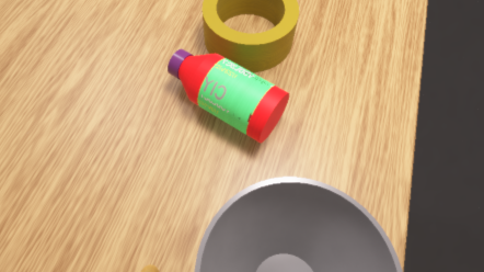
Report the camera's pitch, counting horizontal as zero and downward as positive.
approx. 62 deg

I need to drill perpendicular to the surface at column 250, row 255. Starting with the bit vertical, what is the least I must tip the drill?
approx. 53 deg

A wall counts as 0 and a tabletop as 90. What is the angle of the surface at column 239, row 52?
approx. 0 deg

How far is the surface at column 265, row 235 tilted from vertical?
approx. 36 deg

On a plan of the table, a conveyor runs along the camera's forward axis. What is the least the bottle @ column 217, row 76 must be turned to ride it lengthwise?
approx. 61 deg

